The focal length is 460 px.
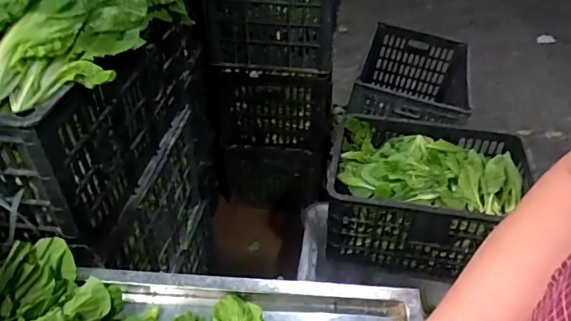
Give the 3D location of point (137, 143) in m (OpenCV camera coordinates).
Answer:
(-0.268, -0.030, 0.834)

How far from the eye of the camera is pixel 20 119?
0.527 m

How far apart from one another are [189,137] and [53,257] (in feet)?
2.324

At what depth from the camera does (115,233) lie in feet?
2.573

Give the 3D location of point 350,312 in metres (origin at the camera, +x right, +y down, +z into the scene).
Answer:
(0.080, 0.188, 0.567)

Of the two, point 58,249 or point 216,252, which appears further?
point 216,252

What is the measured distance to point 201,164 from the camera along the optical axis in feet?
4.395

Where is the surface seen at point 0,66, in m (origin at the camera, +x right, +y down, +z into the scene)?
(-0.324, -0.107, 0.524)

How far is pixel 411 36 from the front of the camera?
154.8 cm

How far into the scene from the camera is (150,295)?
22.73 inches

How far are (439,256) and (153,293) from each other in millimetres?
771

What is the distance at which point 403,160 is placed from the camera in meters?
1.148

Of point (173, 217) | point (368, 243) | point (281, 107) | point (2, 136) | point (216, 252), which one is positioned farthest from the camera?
point (216, 252)

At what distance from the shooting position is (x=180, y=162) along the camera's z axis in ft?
3.434

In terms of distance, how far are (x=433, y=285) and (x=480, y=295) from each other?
1.058 meters

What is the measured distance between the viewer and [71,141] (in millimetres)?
614

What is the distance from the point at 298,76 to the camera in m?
1.225

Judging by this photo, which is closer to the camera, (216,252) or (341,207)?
(341,207)

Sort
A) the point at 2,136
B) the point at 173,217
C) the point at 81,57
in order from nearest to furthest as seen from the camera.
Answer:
the point at 2,136 → the point at 81,57 → the point at 173,217

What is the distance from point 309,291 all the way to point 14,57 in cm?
44.5

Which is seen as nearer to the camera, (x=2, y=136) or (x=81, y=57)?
(x=2, y=136)

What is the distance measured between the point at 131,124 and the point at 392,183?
61.9 centimetres

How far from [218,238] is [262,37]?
640 millimetres
